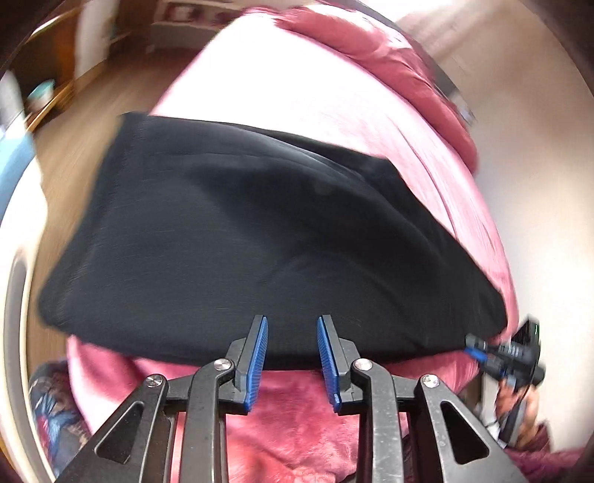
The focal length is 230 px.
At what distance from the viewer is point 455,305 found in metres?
0.314

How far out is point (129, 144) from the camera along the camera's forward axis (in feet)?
0.496

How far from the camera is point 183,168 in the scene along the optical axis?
0.169m

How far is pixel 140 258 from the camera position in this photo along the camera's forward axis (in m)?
0.132

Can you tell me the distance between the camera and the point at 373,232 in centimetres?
24.7

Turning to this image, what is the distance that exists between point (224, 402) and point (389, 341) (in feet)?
0.658

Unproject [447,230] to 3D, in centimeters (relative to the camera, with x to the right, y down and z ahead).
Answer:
(32.3, -5.8, 38.5)

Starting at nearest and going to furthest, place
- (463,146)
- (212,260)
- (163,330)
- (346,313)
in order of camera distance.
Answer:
1. (163,330)
2. (212,260)
3. (346,313)
4. (463,146)

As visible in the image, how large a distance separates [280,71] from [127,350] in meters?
0.484

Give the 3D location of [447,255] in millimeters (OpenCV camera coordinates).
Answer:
(289, -7, 346)

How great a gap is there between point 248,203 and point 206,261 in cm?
6.4

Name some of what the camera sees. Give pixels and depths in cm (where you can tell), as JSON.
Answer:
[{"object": "black pants", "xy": [260, 237], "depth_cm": 18.2}, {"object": "bunched pink quilt", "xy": [390, 55]}, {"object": "pink bed cover", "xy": [297, 93], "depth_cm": 31.5}]

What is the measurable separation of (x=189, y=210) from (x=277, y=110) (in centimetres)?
20.9

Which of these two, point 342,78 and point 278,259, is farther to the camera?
point 342,78

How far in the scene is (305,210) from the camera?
21.2cm

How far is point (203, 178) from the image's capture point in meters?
0.174

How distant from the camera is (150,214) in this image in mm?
144

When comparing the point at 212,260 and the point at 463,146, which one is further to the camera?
the point at 463,146
